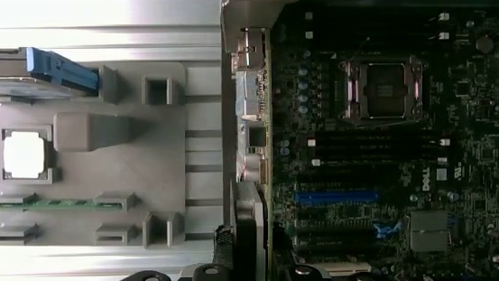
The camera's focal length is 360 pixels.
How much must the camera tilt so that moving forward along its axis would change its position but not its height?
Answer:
About 86°.
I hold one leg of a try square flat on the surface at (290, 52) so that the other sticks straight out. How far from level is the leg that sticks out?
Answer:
About 87°.
